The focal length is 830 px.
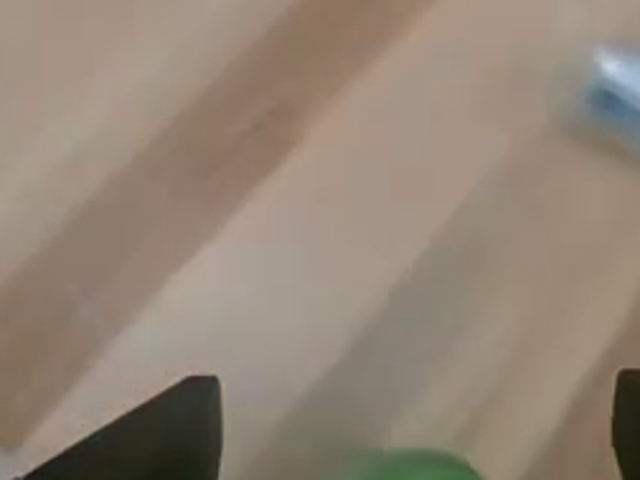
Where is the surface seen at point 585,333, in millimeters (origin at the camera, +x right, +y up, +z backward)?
(67, -24, -203)

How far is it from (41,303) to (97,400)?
0.027 metres

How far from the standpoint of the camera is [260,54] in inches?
8.59

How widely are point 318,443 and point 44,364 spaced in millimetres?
68

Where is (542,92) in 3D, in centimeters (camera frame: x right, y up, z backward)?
(6.0, 3.9, -21.9)

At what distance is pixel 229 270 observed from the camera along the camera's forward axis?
20.4 centimetres

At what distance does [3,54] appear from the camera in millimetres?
215

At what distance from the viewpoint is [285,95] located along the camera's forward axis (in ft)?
0.707

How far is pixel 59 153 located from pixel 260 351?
0.233ft

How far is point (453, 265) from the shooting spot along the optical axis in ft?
0.677

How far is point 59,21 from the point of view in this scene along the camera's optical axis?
21.8 cm

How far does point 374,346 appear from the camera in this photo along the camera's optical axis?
20.1 cm

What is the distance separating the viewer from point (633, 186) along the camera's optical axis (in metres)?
0.213

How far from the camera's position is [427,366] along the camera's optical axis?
200 millimetres

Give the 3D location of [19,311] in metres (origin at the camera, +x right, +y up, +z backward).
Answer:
(-0.072, -0.017, -0.200)

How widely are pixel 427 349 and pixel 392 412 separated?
18 millimetres

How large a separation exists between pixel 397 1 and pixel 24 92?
10.0 cm

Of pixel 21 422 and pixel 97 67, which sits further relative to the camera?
pixel 97 67

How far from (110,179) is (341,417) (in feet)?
0.270
